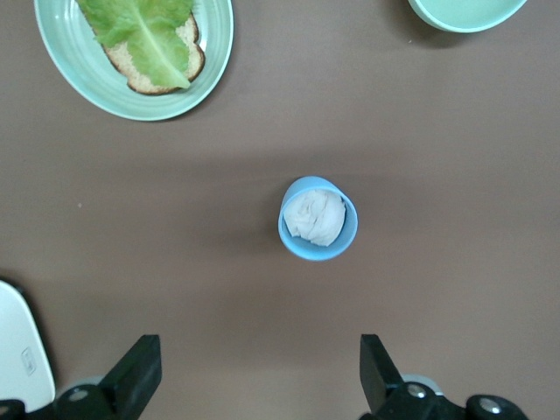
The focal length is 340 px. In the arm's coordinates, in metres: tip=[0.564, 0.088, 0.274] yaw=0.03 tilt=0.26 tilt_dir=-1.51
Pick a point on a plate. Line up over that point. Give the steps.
Plate: at (79, 56)
Where the gripper would land: (272, 187)
Error right in the picture ≈ -0.205 m
Error up in the picture ≈ 0.156 m
Picture right, in the arm's axes = (cos(yaw), sin(yaw)) = (cos(0.03), sin(0.03)) = (1.000, 0.030)
Picture up, in the arm's axes = (-sin(yaw), cos(yaw)) = (-0.030, 1.000)
Move = error right × picture right + error up × picture up = -0.205 × (1.000, 0.030) + 0.156 × (-0.030, 1.000) = (-0.210, 0.150) m
Goal = tip + move = (0.564, 0.088) + (-0.210, 0.150) = (0.354, 0.238) m
Distance to move = √((-0.210)² + 0.150²) = 0.258 m
Lined up before the move (within 0.02 m)? 0.258 ≥ 0.02, so no
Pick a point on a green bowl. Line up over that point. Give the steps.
Green bowl: at (446, 15)
Where the gripper would land: (272, 187)
Error right in the picture ≈ 0.188 m
Error up in the picture ≈ 0.187 m
Picture right, in the arm's axes = (cos(yaw), sin(yaw)) = (cos(0.03), sin(0.03)) = (1.000, 0.030)
Picture up, in the arm's axes = (-sin(yaw), cos(yaw)) = (-0.030, 1.000)
Move = error right × picture right + error up × picture up = 0.188 × (1.000, 0.030) + 0.187 × (-0.030, 1.000) = (0.182, 0.193) m
Goal = tip + move = (0.564, 0.088) + (0.182, 0.193) = (0.746, 0.281) m
Distance to move = √(0.182² + 0.193²) = 0.265 m
Lined up before the move (within 0.02 m)? 0.265 ≥ 0.02, so no
